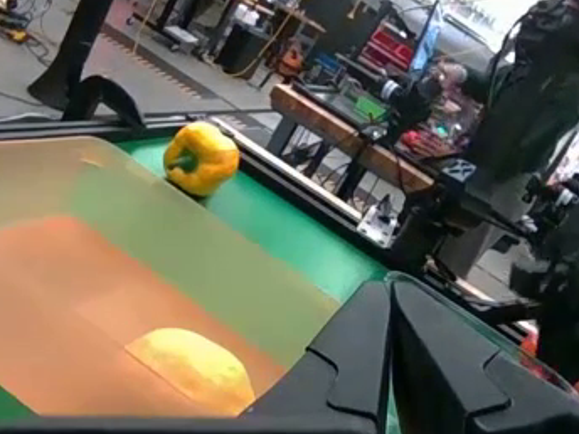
Give the depth of the spot at pixel (292, 227) relative to the camera.
69.8 cm.
Depth-wise, which is further back, the spot at pixel (217, 229) or the spot at pixel (268, 44)?
The spot at pixel (268, 44).
The spot at pixel (574, 51) or the spot at pixel (204, 394): which one is nearer the camera?
The spot at pixel (204, 394).
Please tell me the depth of the spot at pixel (206, 347) as seen from the camera.
30.7 cm.
What's the depth to the spot at pixel (217, 251)?
42.5 cm.
Estimate the distance that separates the spot at pixel (217, 251) and the spot at pixel (574, 51).
50.4 cm.
